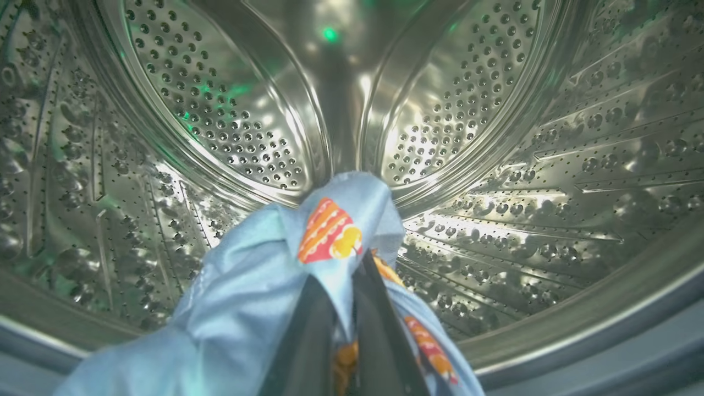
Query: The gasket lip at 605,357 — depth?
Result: 11.0 cm
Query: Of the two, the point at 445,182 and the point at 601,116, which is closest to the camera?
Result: the point at 601,116
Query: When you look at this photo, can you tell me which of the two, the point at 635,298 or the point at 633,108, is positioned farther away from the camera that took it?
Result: the point at 633,108
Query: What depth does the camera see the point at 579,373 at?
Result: 11.2 cm
